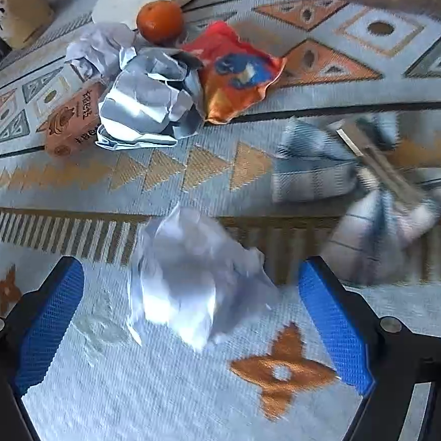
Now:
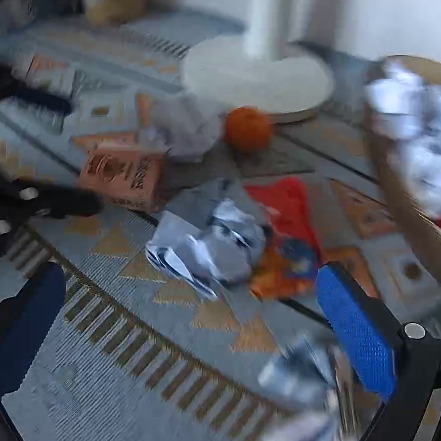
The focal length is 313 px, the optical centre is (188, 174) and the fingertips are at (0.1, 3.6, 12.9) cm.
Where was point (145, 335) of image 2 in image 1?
[150, 224]
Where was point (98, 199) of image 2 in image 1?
[66, 148]
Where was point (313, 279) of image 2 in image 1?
[273, 80]
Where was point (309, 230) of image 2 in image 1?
[249, 49]
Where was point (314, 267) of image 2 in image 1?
[266, 69]
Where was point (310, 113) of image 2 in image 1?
out of view
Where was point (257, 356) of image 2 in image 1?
[260, 179]
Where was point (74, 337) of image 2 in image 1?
[95, 268]
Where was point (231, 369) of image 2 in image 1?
[243, 208]
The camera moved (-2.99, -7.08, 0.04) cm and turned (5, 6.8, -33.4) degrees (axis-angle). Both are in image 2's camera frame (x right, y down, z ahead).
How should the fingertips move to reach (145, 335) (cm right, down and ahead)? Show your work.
In image 1: (150, 224)
Lens distortion: too large to triangulate
Estimated depth ≈ 15.7 cm
Right of the camera ≈ -2.4 cm
Down from the camera ≈ 9.0 cm
Offset = (right, down, depth) − fingertips = (-2.4, 9.0, 15.7) − (0.1, 3.6, 12.9) = (-2.5, 5.4, 2.8) cm
Between the fingers? no
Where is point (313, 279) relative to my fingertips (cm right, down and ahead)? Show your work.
In image 1: (273, 80)
Lens distortion: too large to triangulate
Estimated depth ≈ 16.2 cm
Right of the camera ≈ 7.1 cm
Down from the camera ≈ 6.1 cm
Offset = (right, down, depth) − fingertips = (7.1, 6.1, 16.2) − (0.1, 3.6, 12.9) = (7.0, 2.5, 3.3) cm
Between the fingers? no
